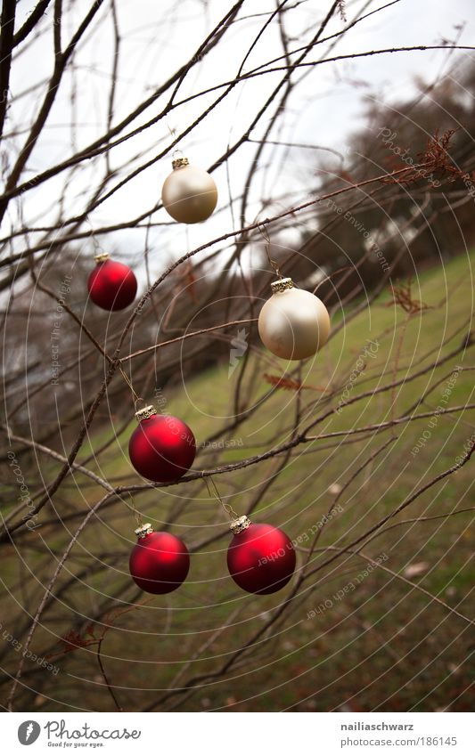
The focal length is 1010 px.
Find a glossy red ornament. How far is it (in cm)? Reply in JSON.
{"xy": [161, 446], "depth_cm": 84.8}
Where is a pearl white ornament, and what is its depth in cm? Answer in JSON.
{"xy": [293, 321], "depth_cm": 84.1}
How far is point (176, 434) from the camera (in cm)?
85.6
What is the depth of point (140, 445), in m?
0.86
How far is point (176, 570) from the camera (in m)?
0.89
